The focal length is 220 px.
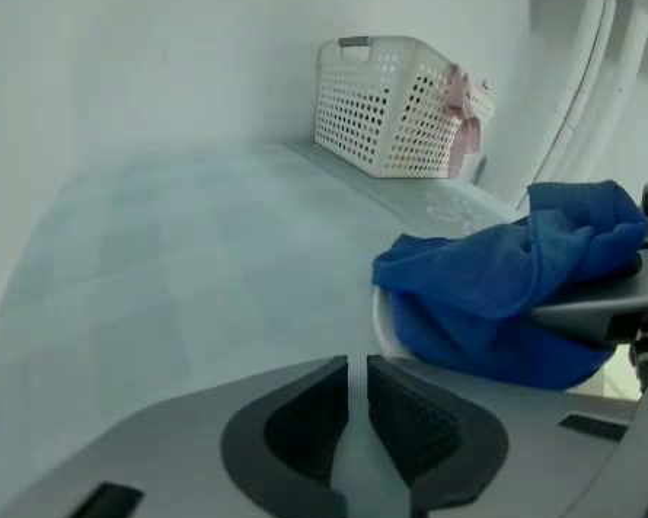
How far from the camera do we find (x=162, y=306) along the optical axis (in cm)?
13.1

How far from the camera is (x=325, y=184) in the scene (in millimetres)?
302

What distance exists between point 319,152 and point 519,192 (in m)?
0.904

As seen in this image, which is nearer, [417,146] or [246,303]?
[246,303]

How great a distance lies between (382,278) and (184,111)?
441 millimetres

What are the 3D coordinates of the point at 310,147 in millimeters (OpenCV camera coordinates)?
(-32, -237, 439)

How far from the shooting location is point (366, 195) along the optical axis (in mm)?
292

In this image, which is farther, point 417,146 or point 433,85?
point 417,146

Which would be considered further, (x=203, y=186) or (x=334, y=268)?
(x=203, y=186)

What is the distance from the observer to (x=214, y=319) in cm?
13.2

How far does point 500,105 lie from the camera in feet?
2.333

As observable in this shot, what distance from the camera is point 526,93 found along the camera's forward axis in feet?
2.073

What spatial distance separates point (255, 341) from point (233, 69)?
0.450 m

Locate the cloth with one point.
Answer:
(517,283)

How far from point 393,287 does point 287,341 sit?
0.077m

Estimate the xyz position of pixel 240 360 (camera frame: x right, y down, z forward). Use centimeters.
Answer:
(-4.7, 5.6, 11.6)

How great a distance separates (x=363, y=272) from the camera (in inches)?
7.02

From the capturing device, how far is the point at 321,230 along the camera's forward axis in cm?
21.4
